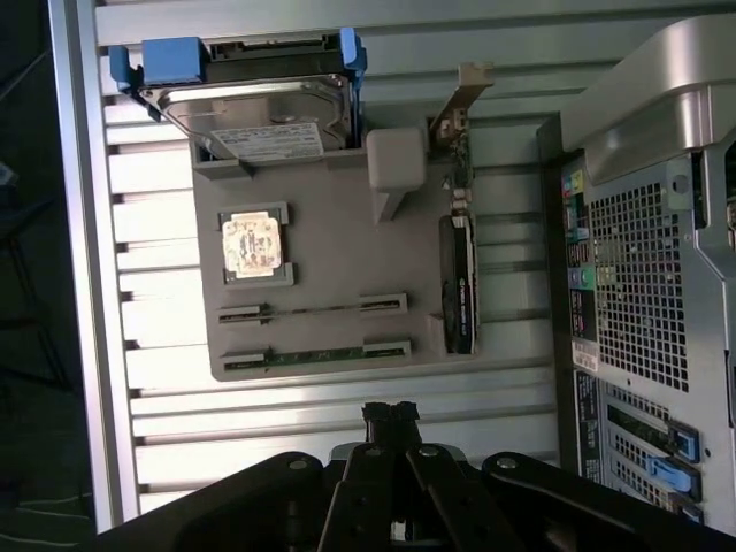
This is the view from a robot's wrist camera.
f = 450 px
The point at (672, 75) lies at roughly 20.5 cm from the camera.
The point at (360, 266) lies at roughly 35.8 cm from the camera.
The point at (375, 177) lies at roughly 22.3 cm from the camera.
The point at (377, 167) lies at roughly 22.2 cm from the camera.
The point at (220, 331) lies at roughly 36.0 cm from the camera.
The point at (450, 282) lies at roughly 30.1 cm from the camera.
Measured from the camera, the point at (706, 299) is 21.1 cm away.
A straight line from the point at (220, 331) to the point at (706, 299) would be 31.6 cm long.
